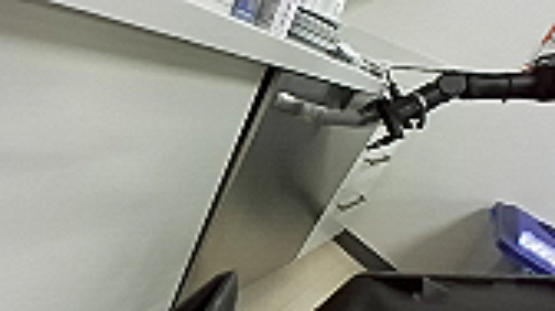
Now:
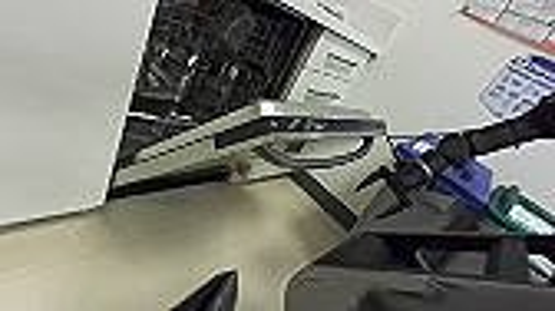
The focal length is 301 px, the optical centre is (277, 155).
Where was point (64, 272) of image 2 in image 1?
out of view
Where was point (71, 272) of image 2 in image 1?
out of view
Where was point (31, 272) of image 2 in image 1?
out of view
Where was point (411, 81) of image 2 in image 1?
hidden
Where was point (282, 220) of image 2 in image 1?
hidden
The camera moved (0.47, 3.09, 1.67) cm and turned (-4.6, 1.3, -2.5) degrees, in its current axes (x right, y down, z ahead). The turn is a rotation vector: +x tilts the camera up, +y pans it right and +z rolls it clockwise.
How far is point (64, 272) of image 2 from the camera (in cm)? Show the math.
Match in image 1: out of view, so can't triangulate
Depth by eye ≈ 85.7 cm
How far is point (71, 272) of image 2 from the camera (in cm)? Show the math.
Match in image 1: out of view, so can't triangulate
Depth by eye ≈ 86.5 cm
